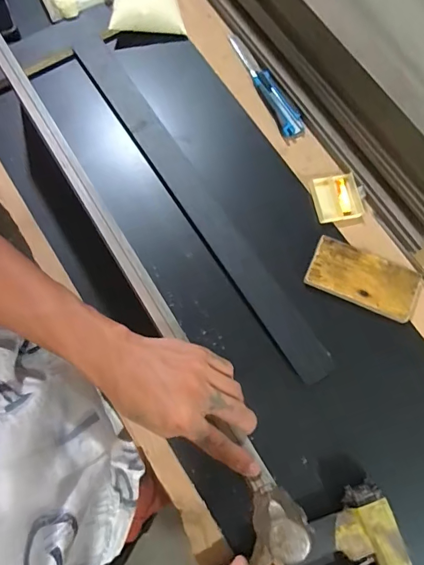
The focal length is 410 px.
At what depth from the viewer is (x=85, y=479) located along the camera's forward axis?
1.231 ft

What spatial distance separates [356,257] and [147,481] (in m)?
0.433

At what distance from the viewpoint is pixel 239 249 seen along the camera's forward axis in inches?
24.65

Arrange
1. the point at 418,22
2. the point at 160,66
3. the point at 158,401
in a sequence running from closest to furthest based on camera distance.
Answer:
the point at 158,401
the point at 418,22
the point at 160,66

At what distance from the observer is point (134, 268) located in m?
0.410

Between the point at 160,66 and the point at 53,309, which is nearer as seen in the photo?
the point at 53,309

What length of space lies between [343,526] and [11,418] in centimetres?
41.0

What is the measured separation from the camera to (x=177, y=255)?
622 mm

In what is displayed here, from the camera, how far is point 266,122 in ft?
2.179

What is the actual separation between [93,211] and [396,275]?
0.424m

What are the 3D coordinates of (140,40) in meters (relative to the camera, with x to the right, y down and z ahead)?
(-0.119, -0.404, 0.690)

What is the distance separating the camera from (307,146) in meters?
0.659

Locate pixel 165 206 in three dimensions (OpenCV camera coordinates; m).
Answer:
(-0.074, -0.120, 0.657)

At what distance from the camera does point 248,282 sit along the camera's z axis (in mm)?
606

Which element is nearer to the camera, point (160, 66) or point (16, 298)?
point (16, 298)

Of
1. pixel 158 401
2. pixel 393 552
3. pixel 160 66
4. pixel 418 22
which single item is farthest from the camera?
pixel 160 66

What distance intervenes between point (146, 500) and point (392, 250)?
1.648 feet

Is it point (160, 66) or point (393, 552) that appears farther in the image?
point (160, 66)

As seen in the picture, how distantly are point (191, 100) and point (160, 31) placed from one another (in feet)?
0.457

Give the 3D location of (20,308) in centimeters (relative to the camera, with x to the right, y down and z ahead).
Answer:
(-16.2, 2.2, 34.9)

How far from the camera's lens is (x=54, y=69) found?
0.674m

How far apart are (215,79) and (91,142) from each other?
0.227m

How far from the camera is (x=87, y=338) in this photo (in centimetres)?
35.0
